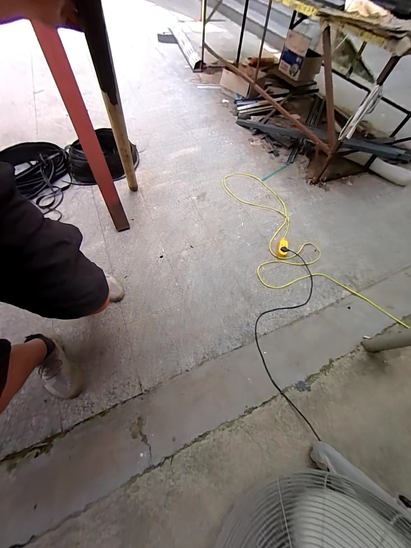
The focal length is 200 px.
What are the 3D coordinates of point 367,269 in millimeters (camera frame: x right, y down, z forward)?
(949, -25, 1145)

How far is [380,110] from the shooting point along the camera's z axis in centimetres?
173.7

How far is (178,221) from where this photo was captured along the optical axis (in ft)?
3.935

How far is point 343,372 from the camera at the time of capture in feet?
2.653

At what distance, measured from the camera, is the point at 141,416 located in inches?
28.70

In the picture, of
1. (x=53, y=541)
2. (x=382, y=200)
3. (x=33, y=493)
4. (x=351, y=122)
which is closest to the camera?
(x=53, y=541)

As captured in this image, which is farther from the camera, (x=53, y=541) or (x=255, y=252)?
(x=255, y=252)

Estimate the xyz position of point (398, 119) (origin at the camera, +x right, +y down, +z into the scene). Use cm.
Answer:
(168.4, -135.1, 170.4)

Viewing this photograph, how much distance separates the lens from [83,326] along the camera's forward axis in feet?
2.928

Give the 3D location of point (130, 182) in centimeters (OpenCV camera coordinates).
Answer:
(-45.5, -55.3, 118.6)

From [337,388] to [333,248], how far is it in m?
0.769

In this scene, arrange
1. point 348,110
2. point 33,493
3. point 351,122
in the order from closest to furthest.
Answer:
point 33,493 < point 351,122 < point 348,110

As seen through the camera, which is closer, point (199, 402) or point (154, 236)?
point (199, 402)

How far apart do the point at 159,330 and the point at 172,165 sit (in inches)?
46.79

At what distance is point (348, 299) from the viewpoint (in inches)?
40.99

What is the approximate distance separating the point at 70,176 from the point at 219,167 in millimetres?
1027

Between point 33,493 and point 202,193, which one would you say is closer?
point 33,493

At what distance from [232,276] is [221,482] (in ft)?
2.570

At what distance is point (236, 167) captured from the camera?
146.4 cm

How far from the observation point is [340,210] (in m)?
1.344

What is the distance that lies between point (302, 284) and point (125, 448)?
3.402 ft

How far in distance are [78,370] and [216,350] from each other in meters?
0.592

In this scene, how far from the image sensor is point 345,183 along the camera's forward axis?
1.475m
